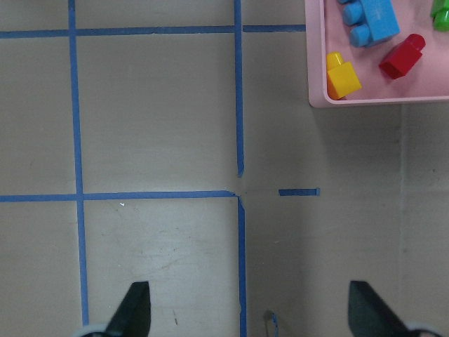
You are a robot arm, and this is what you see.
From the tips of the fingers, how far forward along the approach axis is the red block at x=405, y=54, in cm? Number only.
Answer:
30.2
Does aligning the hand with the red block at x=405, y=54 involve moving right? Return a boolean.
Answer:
True
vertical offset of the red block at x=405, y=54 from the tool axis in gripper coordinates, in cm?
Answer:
up by 18.1
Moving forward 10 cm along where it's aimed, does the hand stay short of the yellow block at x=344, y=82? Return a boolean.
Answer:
True
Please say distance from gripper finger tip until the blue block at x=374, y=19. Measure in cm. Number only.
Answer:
42.0
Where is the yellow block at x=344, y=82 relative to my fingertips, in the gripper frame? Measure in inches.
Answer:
right by 5.3, up by 5.5 and forward by 10.6
